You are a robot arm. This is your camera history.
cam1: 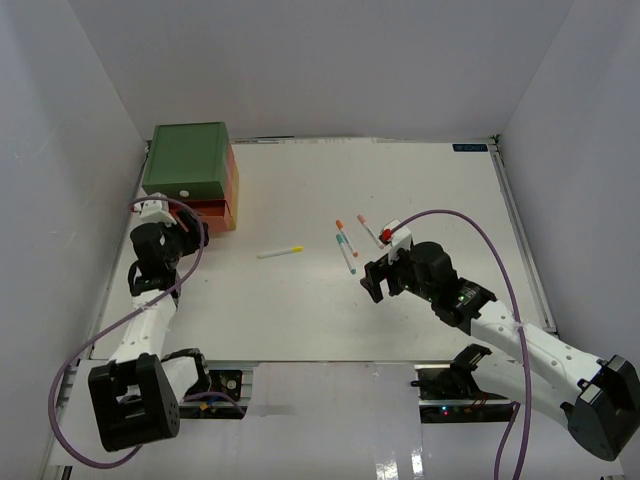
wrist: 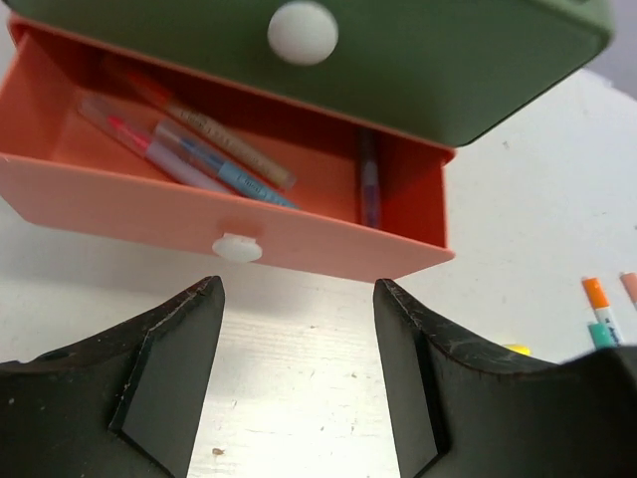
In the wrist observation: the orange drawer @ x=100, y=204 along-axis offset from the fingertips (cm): 2.0
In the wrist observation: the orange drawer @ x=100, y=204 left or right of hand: left
